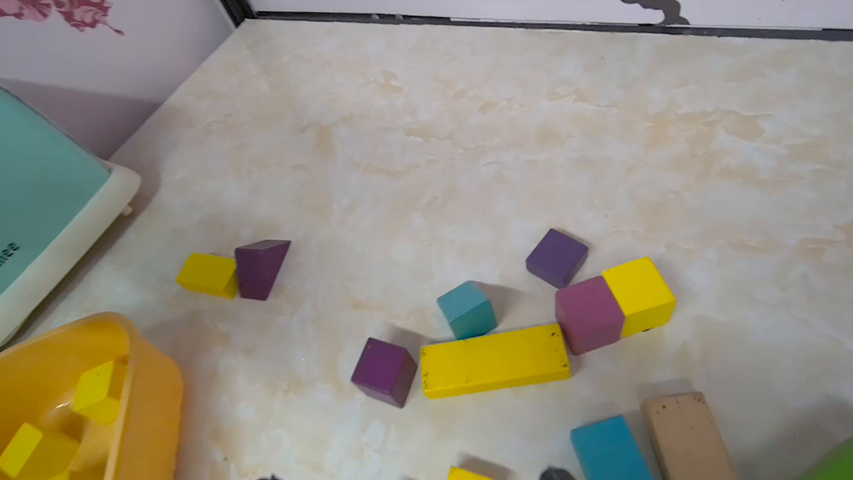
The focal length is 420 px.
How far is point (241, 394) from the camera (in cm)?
31.8
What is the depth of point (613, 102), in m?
0.367
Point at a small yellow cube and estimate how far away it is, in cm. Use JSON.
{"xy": [638, 293], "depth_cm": 24.5}
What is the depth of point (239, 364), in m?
0.332
